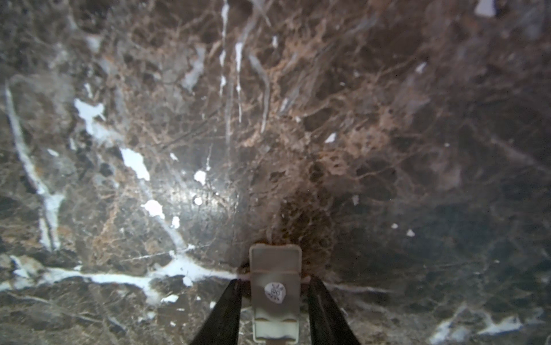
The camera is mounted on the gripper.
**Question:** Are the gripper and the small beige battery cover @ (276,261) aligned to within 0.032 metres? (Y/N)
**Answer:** Y

